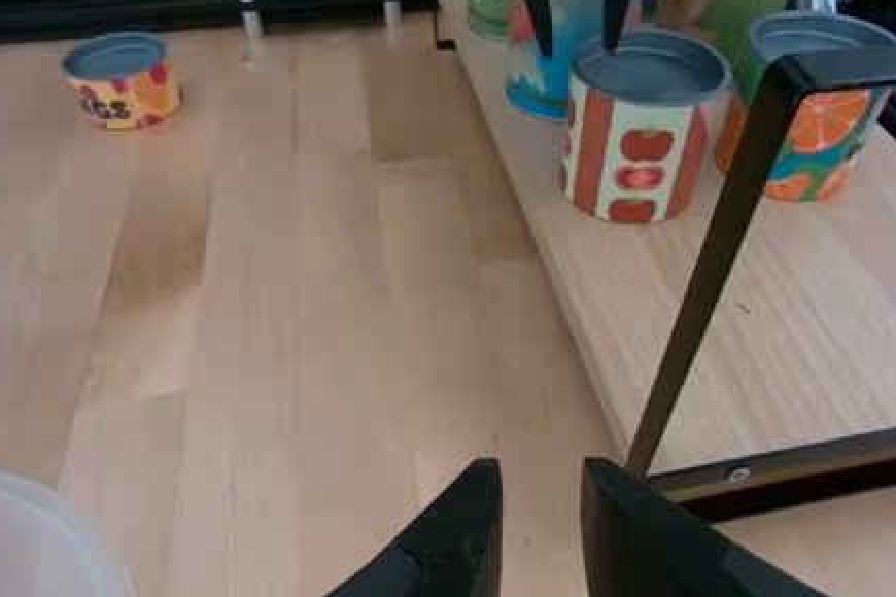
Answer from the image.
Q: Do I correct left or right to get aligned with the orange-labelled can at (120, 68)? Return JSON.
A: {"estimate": "left"}
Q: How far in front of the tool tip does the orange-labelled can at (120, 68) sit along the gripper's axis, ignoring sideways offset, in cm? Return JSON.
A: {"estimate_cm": 34.9}
